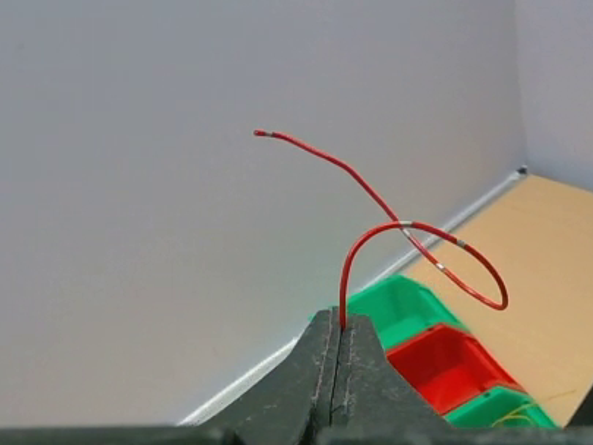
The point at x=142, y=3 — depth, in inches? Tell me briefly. Around 23.7 in.
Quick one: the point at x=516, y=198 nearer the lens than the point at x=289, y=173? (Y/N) N
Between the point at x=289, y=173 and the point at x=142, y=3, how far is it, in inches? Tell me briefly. Roughly 10.4 in in a straight line.
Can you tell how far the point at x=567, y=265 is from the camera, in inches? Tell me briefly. Roughly 31.6 in.
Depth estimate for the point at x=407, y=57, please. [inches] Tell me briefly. About 32.1 in.
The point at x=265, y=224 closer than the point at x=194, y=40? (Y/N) N
